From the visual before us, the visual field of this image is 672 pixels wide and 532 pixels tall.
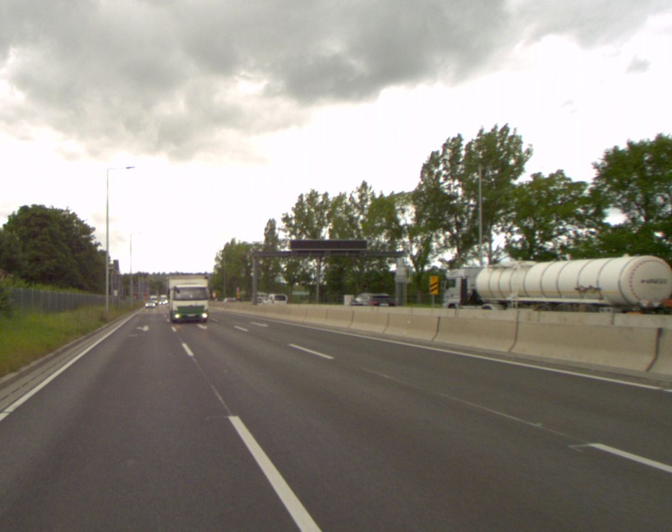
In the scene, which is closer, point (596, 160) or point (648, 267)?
point (648, 267)

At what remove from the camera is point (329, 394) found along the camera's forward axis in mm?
9166

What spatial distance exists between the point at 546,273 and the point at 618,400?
76.9 feet

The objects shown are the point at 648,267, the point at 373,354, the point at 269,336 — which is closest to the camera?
the point at 373,354

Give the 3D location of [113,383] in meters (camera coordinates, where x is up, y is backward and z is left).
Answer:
(-2.32, -10.03, 4.38)

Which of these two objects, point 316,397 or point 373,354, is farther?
point 373,354

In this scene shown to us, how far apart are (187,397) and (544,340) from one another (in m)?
8.12

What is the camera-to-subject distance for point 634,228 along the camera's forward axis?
43466 mm

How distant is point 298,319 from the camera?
103 feet

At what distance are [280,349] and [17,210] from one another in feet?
213

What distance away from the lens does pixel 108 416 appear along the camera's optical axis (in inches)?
284

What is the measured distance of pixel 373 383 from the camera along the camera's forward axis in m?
10.3

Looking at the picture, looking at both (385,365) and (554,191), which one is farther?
(554,191)

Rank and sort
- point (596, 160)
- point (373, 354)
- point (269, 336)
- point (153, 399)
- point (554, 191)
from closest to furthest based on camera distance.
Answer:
1. point (153, 399)
2. point (373, 354)
3. point (269, 336)
4. point (596, 160)
5. point (554, 191)

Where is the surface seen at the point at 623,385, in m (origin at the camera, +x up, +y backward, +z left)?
(-1.97, -10.55, -4.29)

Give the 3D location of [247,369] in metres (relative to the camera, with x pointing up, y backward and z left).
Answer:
(-2.28, -12.03, 2.03)

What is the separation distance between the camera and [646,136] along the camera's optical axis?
42818 mm

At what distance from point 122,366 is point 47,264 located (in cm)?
5243

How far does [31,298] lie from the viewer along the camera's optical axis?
27988mm

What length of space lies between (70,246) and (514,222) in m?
48.1

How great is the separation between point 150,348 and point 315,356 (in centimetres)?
630

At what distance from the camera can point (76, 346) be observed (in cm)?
1736

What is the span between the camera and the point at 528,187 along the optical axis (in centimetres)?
5067
